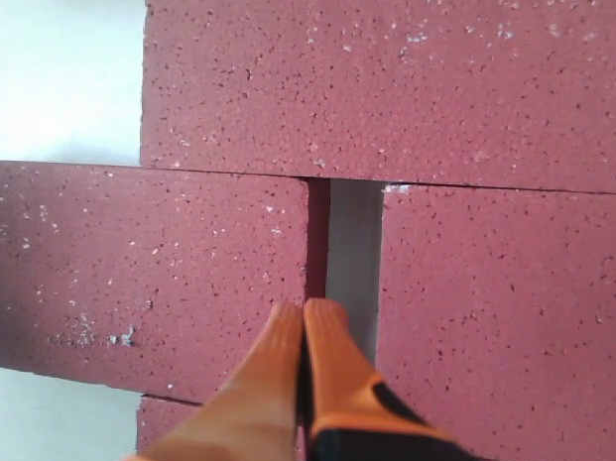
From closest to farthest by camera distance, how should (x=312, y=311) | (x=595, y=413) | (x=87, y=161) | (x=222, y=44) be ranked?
(x=312, y=311)
(x=595, y=413)
(x=222, y=44)
(x=87, y=161)

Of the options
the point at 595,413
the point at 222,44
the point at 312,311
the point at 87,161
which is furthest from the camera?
the point at 87,161

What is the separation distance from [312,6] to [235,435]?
0.20 m

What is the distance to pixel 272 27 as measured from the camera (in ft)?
0.75

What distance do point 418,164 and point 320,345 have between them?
14.3 centimetres

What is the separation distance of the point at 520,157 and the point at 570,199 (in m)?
0.03

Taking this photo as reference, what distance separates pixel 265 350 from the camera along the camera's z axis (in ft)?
0.30

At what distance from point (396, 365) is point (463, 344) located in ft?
0.10

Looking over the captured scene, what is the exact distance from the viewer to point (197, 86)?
0.797ft

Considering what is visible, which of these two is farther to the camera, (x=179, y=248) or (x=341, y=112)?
(x=179, y=248)

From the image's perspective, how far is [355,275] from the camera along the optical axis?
0.27m

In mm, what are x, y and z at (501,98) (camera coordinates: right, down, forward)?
(82, -56, 207)

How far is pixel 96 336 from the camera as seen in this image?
274 mm

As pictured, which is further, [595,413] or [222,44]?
[222,44]

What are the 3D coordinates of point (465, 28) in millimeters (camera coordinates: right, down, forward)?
(68, -87, 208)

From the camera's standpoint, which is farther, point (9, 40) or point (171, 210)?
point (9, 40)

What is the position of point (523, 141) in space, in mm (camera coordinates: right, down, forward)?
(91, -38, 207)

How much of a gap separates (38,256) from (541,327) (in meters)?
0.26

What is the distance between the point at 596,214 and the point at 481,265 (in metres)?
0.05

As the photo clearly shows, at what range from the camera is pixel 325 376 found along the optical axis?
8.4 centimetres

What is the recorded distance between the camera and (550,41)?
0.20 m

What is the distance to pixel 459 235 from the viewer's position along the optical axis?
217mm

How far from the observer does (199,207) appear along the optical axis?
0.25 meters
